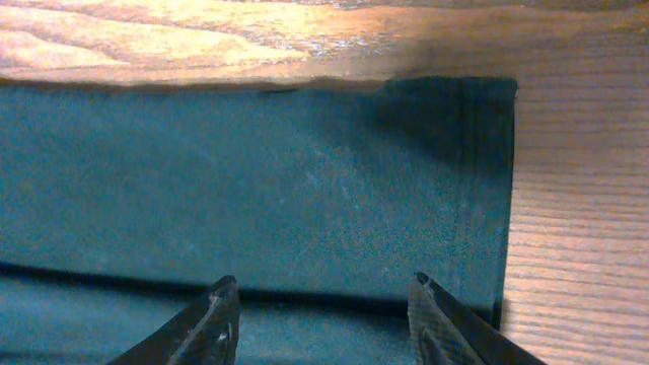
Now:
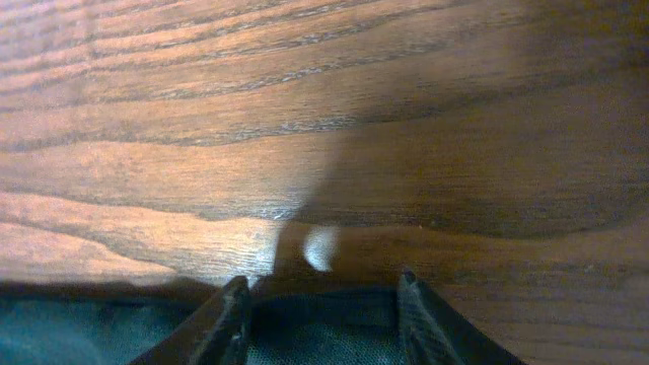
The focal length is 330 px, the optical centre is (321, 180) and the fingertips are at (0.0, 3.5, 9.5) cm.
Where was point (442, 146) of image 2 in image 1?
out of view
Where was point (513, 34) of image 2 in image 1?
out of view
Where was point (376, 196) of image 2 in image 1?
out of view
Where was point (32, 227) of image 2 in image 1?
[173, 26]
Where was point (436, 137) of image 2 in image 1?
out of view
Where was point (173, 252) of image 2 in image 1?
[310, 39]
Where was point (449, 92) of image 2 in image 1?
out of view
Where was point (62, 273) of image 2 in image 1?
[200, 65]
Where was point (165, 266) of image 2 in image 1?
[302, 51]
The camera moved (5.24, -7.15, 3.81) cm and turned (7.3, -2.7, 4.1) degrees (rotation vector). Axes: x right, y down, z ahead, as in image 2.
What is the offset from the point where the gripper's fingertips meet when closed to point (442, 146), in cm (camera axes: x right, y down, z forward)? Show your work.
Same point in image 1: out of view, so can't triangulate
Depth by eye ≈ 9.2 cm
Right of the camera = (x - centre x) × depth / focal length = (442 - 321) × 9.2 / 330 = 3.4 cm
Down from the camera = (y - centre y) × depth / focal length = (146 - 180) × 9.2 / 330 = -0.9 cm
Offset = (right, down, depth) - fingertips = (3.4, -0.9, 9.2) - (0.0, 3.5, 9.5) = (3.4, -4.4, -0.3) cm
Would closing now pinch that exact spot? no
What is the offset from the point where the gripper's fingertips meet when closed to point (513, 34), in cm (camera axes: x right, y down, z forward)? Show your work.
Same point in image 1: out of view, so can't triangulate
Depth by eye ≈ 8.5 cm
Right of the camera = (x - centre x) × depth / focal length = (513 - 321) × 8.5 / 330 = 4.9 cm
Down from the camera = (y - centre y) × depth / focal length = (34 - 180) × 8.5 / 330 = -3.8 cm
Offset = (right, down, depth) - fingertips = (4.9, -3.8, 8.5) - (0.0, 3.5, 9.5) = (4.9, -7.3, -1.0) cm
Would closing now pinch that exact spot? no
